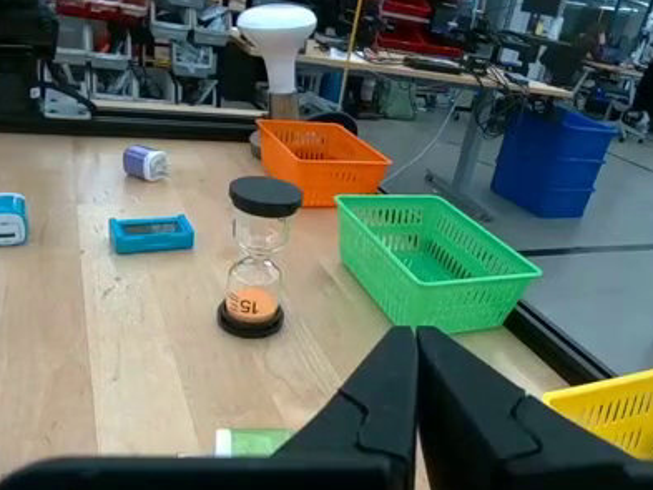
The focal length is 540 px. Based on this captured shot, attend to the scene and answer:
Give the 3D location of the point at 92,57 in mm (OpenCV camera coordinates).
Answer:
(-941, -756, 2228)

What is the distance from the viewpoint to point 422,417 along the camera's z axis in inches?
3.43

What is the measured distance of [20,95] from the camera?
662 mm

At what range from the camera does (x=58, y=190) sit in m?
0.547

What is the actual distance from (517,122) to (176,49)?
7.445 ft

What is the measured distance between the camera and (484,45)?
3.326m

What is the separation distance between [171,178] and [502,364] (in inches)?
16.41

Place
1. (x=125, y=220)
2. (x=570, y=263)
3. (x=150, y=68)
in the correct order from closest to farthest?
(x=125, y=220) → (x=150, y=68) → (x=570, y=263)

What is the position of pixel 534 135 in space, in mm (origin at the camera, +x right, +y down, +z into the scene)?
(1365, -718, 3454)

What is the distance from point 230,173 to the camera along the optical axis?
2.170 ft

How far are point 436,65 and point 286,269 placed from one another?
2706mm

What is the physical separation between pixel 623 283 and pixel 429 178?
143.3 centimetres

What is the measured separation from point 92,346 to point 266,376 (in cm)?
11.2

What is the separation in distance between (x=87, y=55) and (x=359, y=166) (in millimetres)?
2024

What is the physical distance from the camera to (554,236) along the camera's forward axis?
3.158 m

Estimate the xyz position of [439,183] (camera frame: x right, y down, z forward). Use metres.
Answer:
(0.773, -0.416, 3.624)

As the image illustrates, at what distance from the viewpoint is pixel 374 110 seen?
4.940 m

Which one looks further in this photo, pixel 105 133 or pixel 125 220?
pixel 105 133

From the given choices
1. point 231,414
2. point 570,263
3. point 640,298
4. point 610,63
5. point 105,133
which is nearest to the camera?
point 231,414

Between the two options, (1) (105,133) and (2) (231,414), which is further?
(1) (105,133)

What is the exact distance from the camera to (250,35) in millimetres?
670

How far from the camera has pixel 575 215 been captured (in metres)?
3.609

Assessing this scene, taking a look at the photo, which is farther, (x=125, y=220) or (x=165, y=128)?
(x=165, y=128)
